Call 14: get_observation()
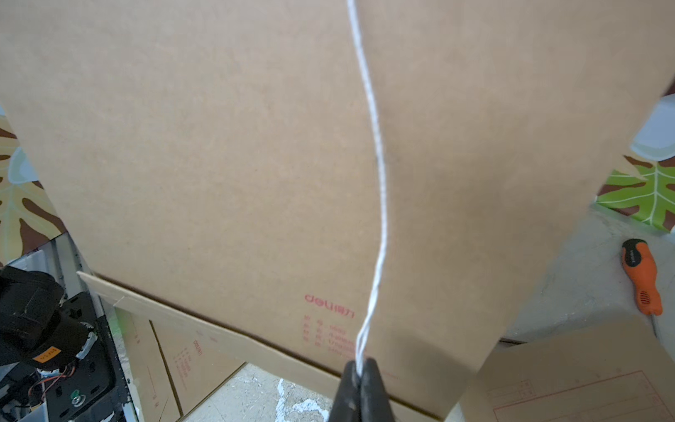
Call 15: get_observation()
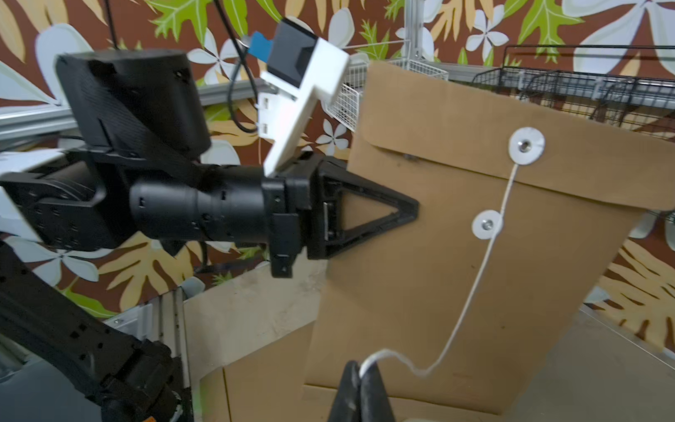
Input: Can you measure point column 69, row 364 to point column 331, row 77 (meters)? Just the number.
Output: 0.442
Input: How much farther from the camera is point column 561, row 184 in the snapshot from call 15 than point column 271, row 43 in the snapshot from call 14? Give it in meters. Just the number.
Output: 0.116
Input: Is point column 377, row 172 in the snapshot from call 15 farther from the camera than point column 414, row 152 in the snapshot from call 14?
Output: yep
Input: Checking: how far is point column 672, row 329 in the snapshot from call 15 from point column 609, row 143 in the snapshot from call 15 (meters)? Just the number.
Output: 0.532
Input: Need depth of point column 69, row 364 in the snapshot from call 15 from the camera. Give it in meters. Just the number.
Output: 0.358
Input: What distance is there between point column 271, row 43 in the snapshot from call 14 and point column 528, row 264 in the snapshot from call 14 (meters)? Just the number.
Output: 0.093
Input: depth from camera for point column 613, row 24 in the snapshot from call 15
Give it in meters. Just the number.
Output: 0.399
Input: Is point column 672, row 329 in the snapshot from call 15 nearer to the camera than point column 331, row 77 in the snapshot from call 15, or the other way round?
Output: point column 331, row 77 in the snapshot from call 15
